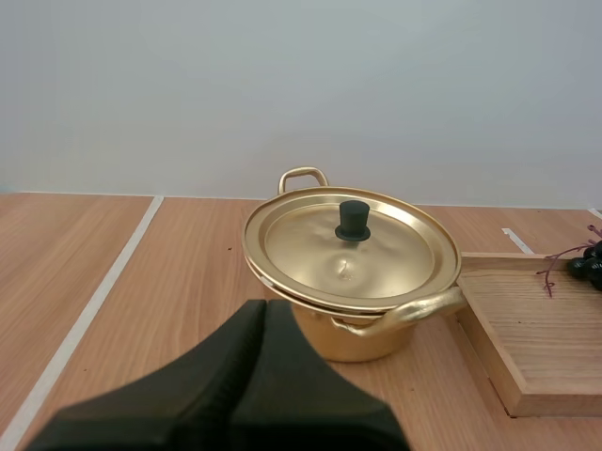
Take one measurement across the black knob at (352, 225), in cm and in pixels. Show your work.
Physical size ≈ 3.1 cm
Opposite edges: (352, 200), (352, 241)
Apparent size = 241 − 200 = 41 px
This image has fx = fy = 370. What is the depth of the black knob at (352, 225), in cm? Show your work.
Distance = focal length × physical size / apparent size = 370 × 3.1 / 41 = 28.0 cm
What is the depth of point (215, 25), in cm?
38.6
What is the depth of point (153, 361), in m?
0.267
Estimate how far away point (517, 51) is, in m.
0.415
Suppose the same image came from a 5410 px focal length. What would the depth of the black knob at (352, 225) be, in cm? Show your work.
Distance = focal length × physical size / apparent size = 5410 × 3.1 / 41 = 409.0 cm
